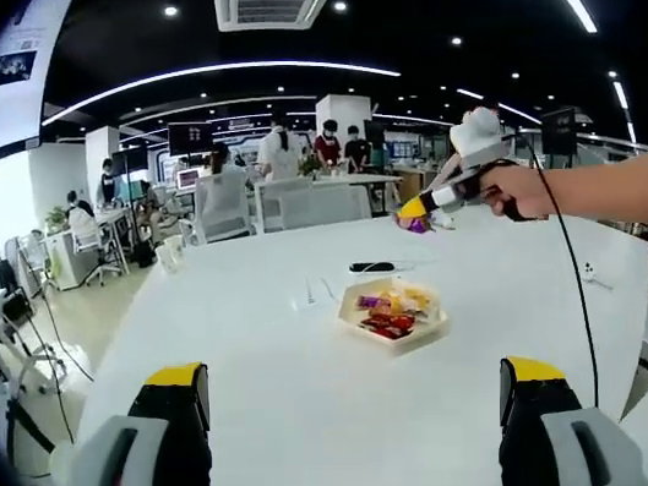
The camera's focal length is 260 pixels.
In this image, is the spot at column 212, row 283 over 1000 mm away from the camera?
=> nope
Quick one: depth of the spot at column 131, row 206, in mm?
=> 2924 mm
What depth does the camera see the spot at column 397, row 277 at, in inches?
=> 25.1 in
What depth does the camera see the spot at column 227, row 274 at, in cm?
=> 72.5 cm
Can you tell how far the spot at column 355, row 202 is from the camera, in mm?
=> 1276 mm
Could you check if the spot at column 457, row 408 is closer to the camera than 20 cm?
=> nope
